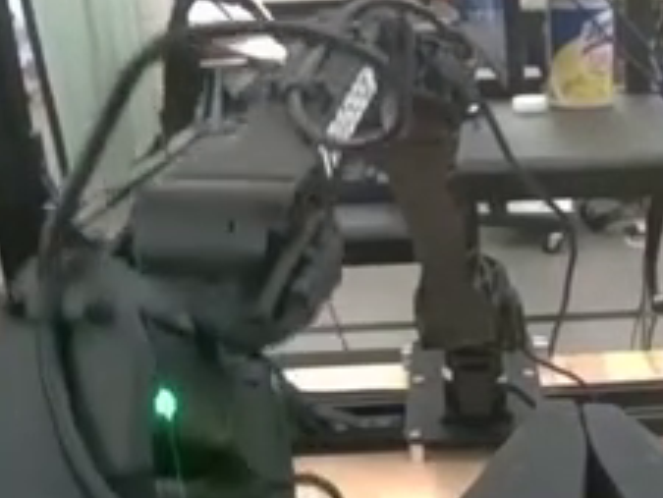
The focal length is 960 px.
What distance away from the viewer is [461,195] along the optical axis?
679mm

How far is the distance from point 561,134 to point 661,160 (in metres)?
0.19

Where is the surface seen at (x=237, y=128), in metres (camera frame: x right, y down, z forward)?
(-0.037, -0.050, 0.407)

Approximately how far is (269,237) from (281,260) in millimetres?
10

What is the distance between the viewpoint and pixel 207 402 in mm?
315

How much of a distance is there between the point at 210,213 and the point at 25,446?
0.356 ft

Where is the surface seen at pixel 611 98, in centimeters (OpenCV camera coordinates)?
(45.5, -24.4, 150.8)

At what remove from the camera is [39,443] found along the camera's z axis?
0.900 ft

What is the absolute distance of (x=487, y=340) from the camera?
79.5cm

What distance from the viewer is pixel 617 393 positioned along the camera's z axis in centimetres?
85.8

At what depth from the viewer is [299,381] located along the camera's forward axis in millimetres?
962

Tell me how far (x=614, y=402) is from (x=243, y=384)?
0.60 meters

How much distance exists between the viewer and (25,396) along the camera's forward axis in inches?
10.86

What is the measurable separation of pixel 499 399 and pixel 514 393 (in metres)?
0.02

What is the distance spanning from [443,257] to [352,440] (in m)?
0.21

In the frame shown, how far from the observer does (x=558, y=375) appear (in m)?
0.92

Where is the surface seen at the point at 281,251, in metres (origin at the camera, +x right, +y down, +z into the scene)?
(-0.016, 0.001, 0.345)

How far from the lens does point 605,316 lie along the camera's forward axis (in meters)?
2.74
